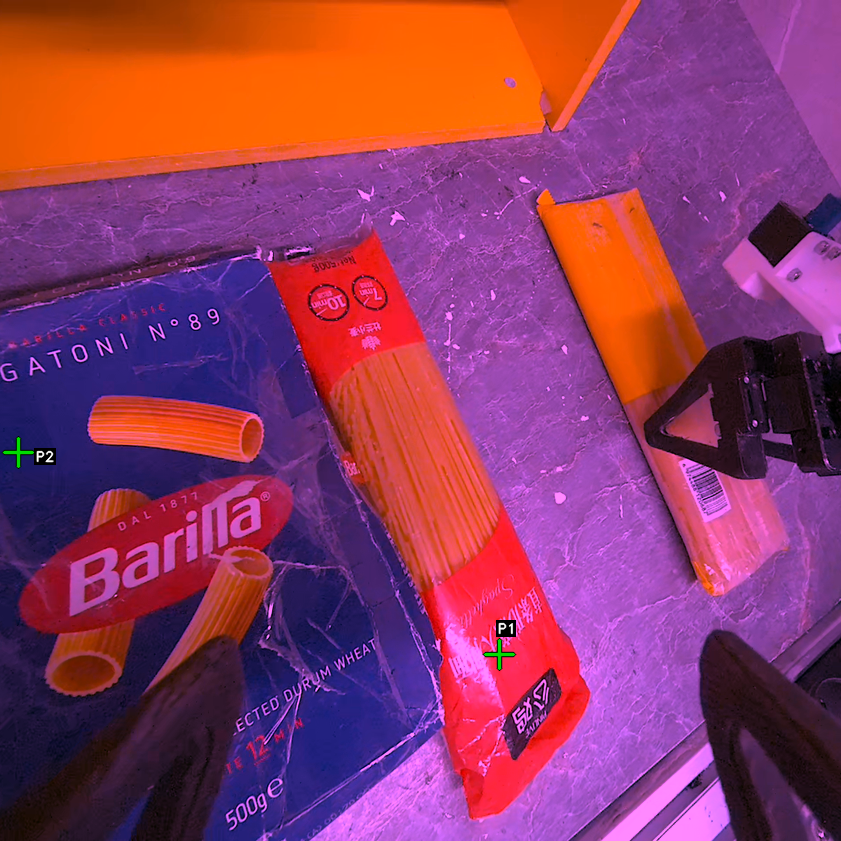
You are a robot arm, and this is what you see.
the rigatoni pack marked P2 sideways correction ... Left by 16 cm.
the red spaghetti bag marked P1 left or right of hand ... Right.
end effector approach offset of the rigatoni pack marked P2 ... 8 cm.
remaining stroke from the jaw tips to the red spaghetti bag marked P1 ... 9 cm.
